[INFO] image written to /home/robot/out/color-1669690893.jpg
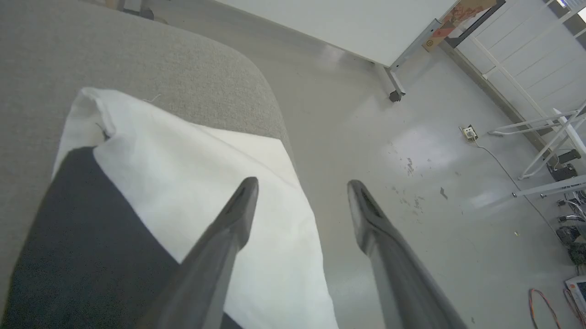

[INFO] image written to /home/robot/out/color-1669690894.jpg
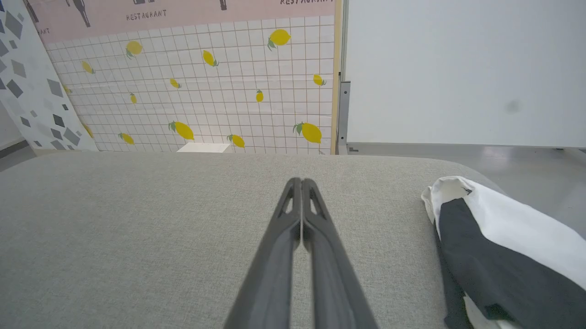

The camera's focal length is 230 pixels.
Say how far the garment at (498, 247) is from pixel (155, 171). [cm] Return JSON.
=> {"answer_cm": 49}
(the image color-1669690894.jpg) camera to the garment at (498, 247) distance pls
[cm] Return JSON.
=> {"answer_cm": 21}
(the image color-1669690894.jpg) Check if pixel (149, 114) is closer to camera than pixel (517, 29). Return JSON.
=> {"answer": false}
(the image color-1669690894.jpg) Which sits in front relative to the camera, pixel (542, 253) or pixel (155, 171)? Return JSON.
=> {"answer": "pixel (542, 253)"}
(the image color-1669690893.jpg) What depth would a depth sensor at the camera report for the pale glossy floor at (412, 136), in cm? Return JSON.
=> {"answer_cm": 112}
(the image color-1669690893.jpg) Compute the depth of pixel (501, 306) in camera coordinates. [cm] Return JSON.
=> {"answer_cm": 79}
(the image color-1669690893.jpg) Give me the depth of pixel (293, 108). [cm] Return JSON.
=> {"answer_cm": 81}
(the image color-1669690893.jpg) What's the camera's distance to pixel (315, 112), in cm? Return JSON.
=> {"answer_cm": 86}
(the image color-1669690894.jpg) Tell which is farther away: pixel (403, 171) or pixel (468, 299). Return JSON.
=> {"answer": "pixel (403, 171)"}
